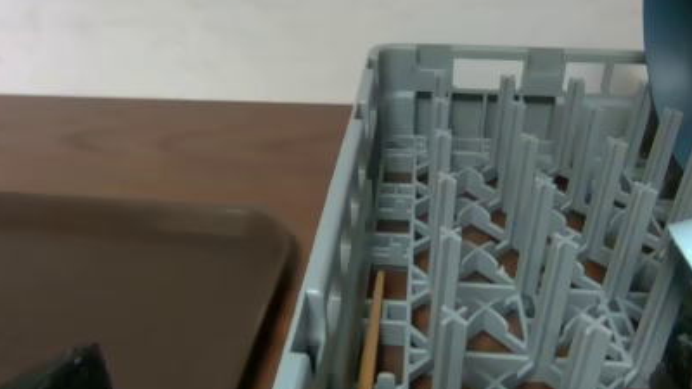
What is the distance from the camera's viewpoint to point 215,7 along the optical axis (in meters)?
0.58

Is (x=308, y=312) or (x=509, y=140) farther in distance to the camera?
(x=509, y=140)

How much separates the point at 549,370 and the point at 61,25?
0.59 m

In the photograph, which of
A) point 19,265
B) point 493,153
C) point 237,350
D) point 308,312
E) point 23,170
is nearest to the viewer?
point 308,312

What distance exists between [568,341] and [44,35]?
60.1 cm

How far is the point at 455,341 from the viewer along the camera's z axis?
0.22 meters

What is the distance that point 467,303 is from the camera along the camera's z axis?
32.2 cm

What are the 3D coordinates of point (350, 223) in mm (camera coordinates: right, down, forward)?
(3, 15, 291)

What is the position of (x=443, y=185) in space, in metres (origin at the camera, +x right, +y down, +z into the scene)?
(0.053, -0.005, 0.303)

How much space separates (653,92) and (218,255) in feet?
1.10

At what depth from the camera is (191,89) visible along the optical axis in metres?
0.63

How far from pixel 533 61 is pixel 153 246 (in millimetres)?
331

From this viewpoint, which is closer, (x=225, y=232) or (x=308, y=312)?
(x=308, y=312)

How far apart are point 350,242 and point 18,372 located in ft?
0.64

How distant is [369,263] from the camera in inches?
13.84

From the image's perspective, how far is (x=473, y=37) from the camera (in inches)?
22.01

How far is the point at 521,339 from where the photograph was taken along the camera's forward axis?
308 mm

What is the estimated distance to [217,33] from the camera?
1.938ft

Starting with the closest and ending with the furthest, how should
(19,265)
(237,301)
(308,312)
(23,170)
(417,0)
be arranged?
(308,312)
(237,301)
(19,265)
(23,170)
(417,0)

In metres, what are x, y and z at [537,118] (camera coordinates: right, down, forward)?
(0.164, -0.065, 0.470)

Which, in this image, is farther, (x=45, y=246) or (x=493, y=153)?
(x=493, y=153)

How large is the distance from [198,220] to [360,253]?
15.2cm

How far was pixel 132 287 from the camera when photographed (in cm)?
36.7
